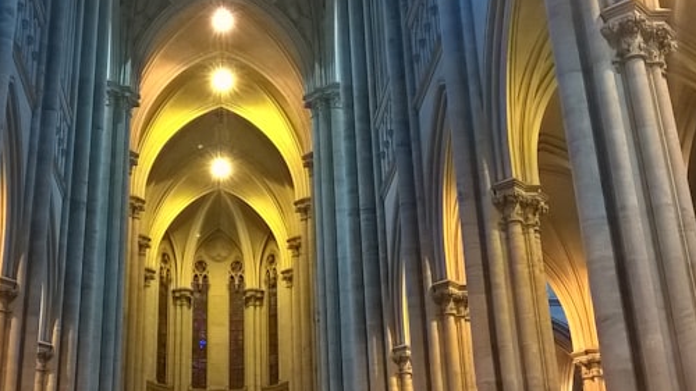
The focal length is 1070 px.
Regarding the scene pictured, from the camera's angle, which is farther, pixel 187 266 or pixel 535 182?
pixel 187 266

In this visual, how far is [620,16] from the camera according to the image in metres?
9.63

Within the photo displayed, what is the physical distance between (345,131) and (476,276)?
36.1 feet

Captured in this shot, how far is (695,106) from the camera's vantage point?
16.6m

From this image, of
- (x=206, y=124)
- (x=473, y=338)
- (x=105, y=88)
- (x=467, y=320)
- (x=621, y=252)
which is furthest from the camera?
(x=206, y=124)

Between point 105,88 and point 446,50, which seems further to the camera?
point 105,88

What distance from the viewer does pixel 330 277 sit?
26868mm

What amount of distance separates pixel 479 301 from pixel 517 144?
6.66 ft

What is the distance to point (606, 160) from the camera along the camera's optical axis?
9374 millimetres

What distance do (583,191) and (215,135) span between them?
92.7ft

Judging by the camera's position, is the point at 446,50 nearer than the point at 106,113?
Yes

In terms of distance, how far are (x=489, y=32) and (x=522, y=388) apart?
171 inches

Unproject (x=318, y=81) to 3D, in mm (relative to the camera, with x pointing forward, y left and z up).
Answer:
(29269, 820, 3110)

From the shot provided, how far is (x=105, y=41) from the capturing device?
23.9 m

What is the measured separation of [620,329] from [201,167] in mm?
30591

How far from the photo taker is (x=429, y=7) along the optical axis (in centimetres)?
1691

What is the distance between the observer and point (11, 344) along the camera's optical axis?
610 inches

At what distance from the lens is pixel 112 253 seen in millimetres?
26618

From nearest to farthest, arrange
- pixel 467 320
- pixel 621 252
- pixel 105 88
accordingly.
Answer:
1. pixel 621 252
2. pixel 467 320
3. pixel 105 88

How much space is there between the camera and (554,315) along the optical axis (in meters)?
28.1

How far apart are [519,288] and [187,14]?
19.4 m

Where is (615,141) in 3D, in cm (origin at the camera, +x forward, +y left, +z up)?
(931, -222, 46)

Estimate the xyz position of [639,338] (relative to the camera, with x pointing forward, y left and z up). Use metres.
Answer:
(8.68, -2.23, -1.10)
